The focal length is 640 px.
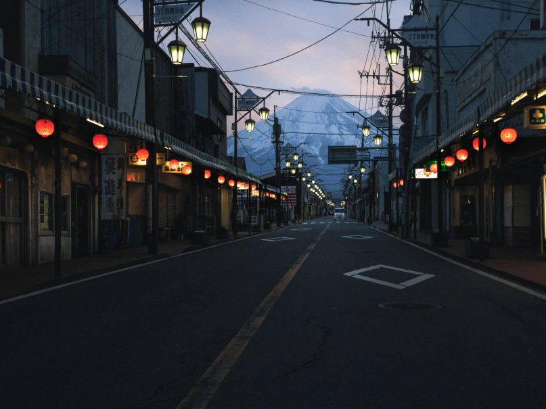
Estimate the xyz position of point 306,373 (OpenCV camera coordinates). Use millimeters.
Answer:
(281, 1401, 5327)

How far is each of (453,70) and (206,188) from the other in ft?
62.5

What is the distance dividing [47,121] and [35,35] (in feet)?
12.8

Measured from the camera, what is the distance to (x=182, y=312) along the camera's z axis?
8.71m

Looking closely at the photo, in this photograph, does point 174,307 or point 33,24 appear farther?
point 33,24

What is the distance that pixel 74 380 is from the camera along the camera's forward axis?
5.28 meters

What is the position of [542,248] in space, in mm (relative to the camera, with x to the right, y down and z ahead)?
(6954, 1137, 16388)

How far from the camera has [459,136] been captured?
20001 mm

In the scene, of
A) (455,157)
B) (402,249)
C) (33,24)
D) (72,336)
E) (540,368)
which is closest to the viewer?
(540,368)

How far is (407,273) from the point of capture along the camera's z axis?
13886 millimetres

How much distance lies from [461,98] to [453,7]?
12.4 meters

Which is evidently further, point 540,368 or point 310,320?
point 310,320

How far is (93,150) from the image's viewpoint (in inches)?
879

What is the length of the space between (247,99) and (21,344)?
3250 centimetres

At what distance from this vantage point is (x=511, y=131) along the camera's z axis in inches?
707

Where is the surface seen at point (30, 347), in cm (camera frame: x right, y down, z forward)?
(-247, 146, 665)

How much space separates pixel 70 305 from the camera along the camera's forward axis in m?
9.70

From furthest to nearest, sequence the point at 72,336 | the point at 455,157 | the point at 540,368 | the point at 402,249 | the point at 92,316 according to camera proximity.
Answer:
1. the point at 455,157
2. the point at 402,249
3. the point at 92,316
4. the point at 72,336
5. the point at 540,368

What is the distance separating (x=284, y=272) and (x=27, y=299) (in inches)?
220

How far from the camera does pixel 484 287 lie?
11255 millimetres

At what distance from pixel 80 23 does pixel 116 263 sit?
12.4 metres

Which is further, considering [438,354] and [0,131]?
[0,131]

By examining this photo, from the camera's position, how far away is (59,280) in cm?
1307
